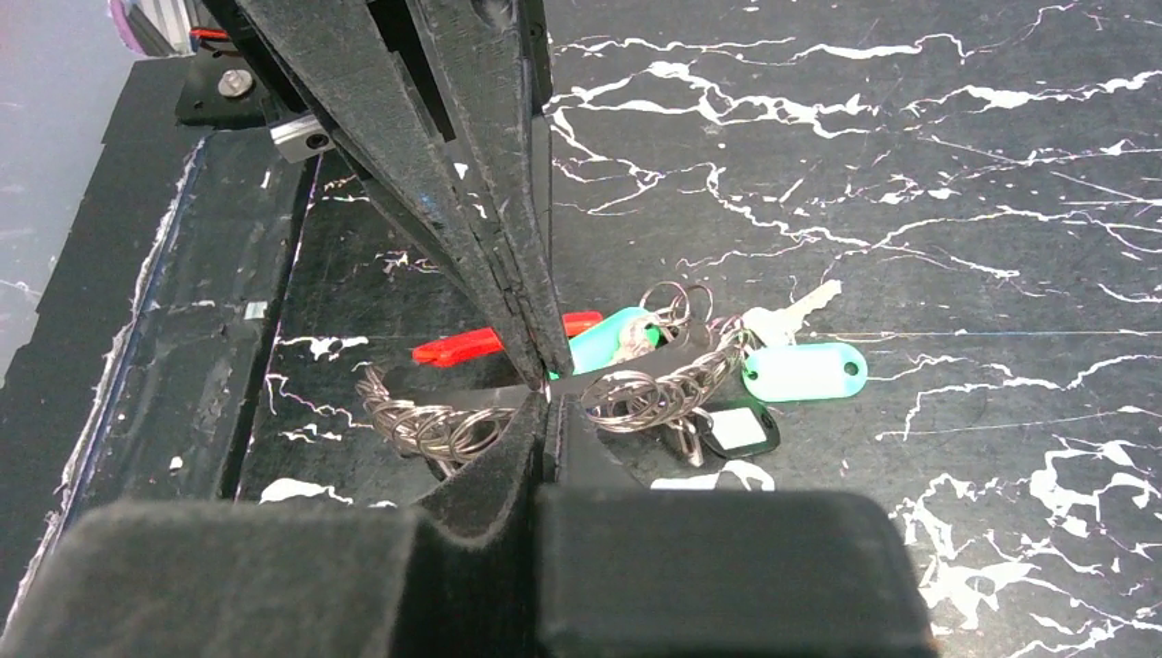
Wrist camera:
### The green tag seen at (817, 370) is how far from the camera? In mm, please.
Roughly 234 mm.

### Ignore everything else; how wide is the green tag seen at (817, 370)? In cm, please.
Roughly 2.2 cm.

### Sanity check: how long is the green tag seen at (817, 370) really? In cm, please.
Roughly 4.9 cm.

